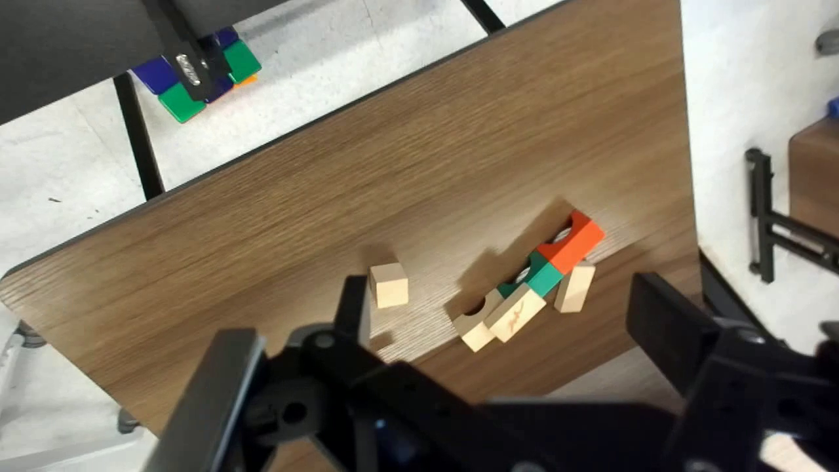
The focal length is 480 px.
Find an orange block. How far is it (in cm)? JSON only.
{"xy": [564, 253], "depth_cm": 50.4}
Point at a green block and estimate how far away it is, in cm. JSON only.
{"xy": [246, 66], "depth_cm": 98.5}
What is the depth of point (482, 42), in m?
0.406
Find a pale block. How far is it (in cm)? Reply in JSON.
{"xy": [522, 303], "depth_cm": 50.3}
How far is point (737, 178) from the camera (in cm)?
169.8
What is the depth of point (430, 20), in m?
1.191
